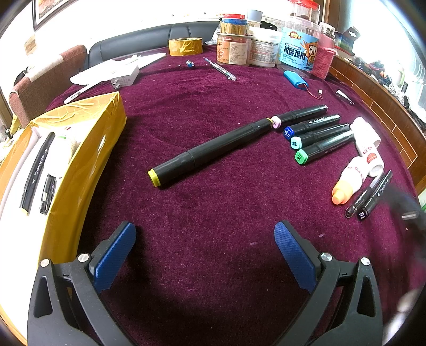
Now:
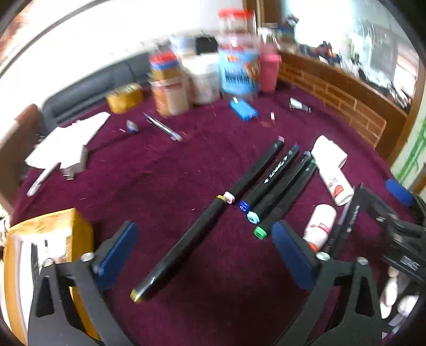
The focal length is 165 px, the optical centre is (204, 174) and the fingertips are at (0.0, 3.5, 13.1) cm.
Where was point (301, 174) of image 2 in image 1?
[340, 133]
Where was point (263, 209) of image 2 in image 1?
[306, 141]
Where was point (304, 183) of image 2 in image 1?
[342, 143]
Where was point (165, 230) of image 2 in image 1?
[207, 131]
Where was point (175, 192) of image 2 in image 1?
[224, 109]
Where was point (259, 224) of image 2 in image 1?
[301, 149]
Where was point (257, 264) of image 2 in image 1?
[293, 184]
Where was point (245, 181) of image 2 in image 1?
[293, 115]
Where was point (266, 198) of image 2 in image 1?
[310, 134]
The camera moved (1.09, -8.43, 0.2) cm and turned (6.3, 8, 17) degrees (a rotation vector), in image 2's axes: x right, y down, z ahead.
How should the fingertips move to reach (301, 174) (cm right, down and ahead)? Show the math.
In image 1: (340, 133)
Lens distortion: too large to triangulate
Estimated depth ~ 19.2 cm
Right of the camera ~ 12.9 cm
Down from the camera ~ -0.1 cm
Offset = (right, down, depth) - fingertips = (12.9, -0.1, 19.2) - (0.0, 3.5, 13.1) = (12.9, -3.6, 6.1) cm
Between the fingers? no
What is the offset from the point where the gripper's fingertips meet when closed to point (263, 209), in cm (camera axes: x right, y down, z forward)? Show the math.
In image 1: (306, 141)
Lens distortion: too large to triangulate
Estimated depth ~ 16.3 cm
Right of the camera ~ 6.3 cm
Down from the camera ~ 3.7 cm
Offset = (right, down, depth) - fingertips = (6.3, 3.7, 16.3) - (0.0, 3.5, 13.1) = (6.3, 0.2, 3.2) cm
Between the fingers? no
